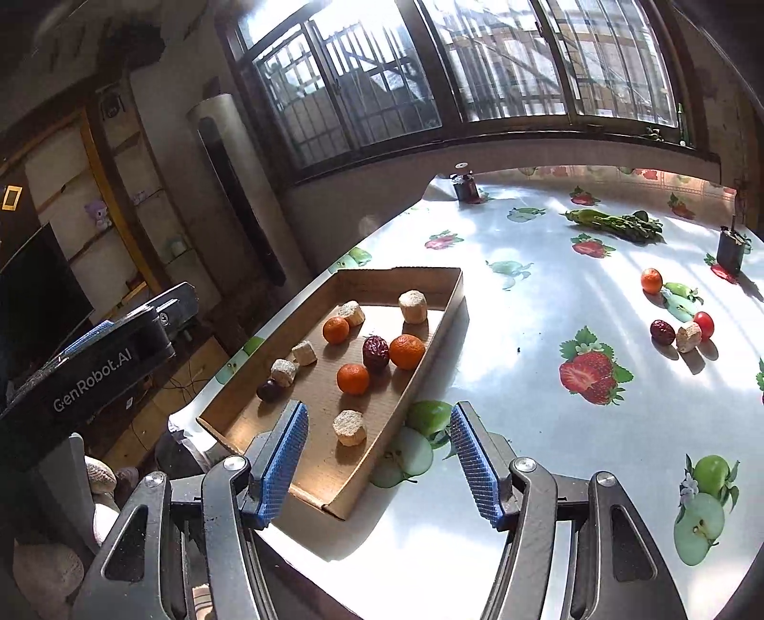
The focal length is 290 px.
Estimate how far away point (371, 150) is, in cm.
154.5
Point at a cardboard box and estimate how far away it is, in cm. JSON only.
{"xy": [333, 472], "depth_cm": 22.4}
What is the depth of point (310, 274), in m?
2.229
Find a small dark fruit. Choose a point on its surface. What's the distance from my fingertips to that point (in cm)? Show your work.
Where the fingertips would meet: at (379, 410), depth ≈ 12.9 cm
Small dark fruit: at (375, 352), depth ≈ 28.9 cm
Forward = object depth - fingertip depth = 28.9 - 12.9 = 16.0 cm
Right of the fingertips ≈ -0.3 cm
Down from the fingertips ≈ -1.4 cm
Straight-line distance = sqrt(forward^2 + right^2 + down^2) = sqrt(16.0^2 + (-0.3)^2 + (-1.4)^2) = 16.1 cm
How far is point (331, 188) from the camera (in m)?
1.713
